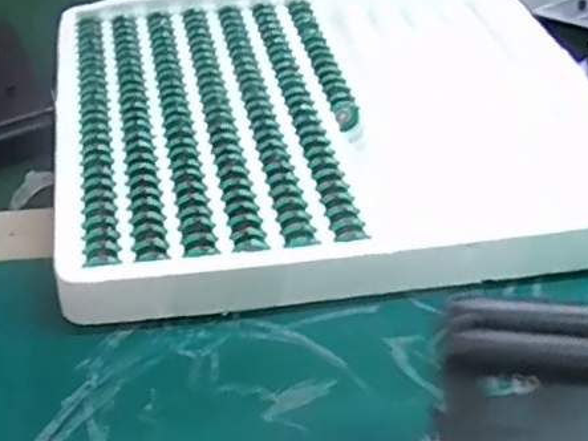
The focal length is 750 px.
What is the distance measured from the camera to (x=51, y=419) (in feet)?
1.076

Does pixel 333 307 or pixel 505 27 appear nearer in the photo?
pixel 333 307

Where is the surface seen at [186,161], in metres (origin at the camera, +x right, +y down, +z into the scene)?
(-0.061, -0.033, 0.418)

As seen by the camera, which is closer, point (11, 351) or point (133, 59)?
point (11, 351)

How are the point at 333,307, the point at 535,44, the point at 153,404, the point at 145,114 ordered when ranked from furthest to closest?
the point at 535,44, the point at 145,114, the point at 333,307, the point at 153,404

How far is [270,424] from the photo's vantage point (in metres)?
0.337

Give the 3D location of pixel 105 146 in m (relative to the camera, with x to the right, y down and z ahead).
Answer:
(-0.109, -0.043, 0.425)

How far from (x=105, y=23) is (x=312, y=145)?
0.200 m

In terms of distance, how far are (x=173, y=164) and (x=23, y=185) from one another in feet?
0.310

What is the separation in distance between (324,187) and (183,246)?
0.087 metres

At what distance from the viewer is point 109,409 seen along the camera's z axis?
336 mm

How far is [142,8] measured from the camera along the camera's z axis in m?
0.547

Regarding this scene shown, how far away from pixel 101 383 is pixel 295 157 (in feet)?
0.549

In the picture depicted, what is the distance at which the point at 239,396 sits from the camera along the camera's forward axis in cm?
34.6

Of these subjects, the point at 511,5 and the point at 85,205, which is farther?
the point at 511,5

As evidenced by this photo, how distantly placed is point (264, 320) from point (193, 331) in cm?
3.7

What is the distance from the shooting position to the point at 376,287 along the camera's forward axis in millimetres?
376

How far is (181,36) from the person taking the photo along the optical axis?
0.523m

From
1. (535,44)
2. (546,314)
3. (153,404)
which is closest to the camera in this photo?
(546,314)

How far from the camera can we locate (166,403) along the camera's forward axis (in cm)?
34.0

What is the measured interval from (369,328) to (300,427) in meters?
0.064

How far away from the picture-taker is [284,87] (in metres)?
0.481

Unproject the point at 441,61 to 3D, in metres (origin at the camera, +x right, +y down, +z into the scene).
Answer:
(0.099, -0.108, 0.534)
